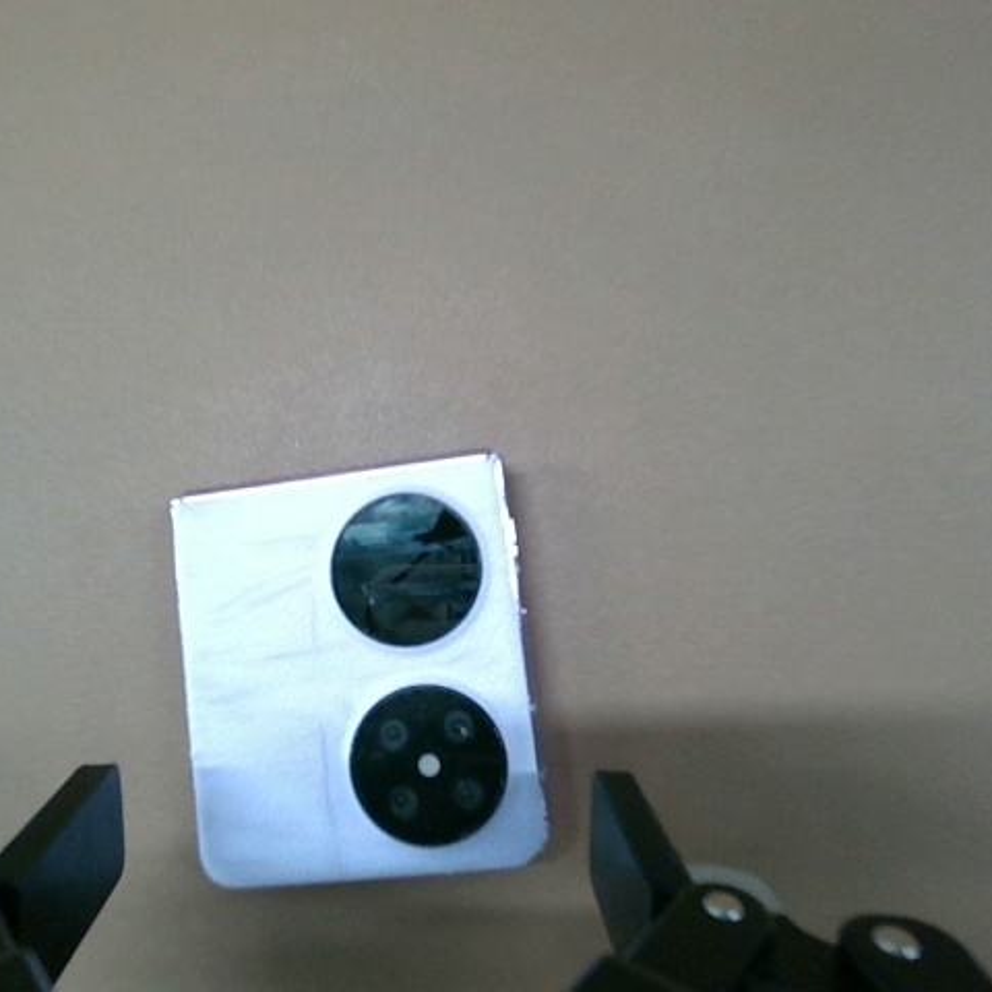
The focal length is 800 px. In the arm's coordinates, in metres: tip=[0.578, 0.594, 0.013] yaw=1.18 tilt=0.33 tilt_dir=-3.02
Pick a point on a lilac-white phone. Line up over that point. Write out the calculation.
Lilac-white phone: pixel (356, 697)
Spot straight below the gripper: (363, 790)
Gap right in the image ~ -0.001 m
Gap up in the image ~ 0.018 m
Image right, in the arm's axes = (cos(yaw), sin(yaw)) = (cos(1.18), sin(1.18)) = (0.381, 0.925)
Image up, in the arm's axes = (-sin(yaw), cos(yaw)) = (-0.925, 0.381)
Move = gap right * image right + gap up * image up = -0.001 * (0.381, 0.925) + 0.018 * (-0.925, 0.381) = (-0.017, 0.006) m
Target = tip + move = (0.578, 0.594) + (-0.017, 0.006) = (0.561, 0.600) m
Distance to move = sqrt((-0.017)**2 + 0.006**2) = 0.018 m
Already lined up (within 0.02 m)? 0.018 < 0.02, so yes
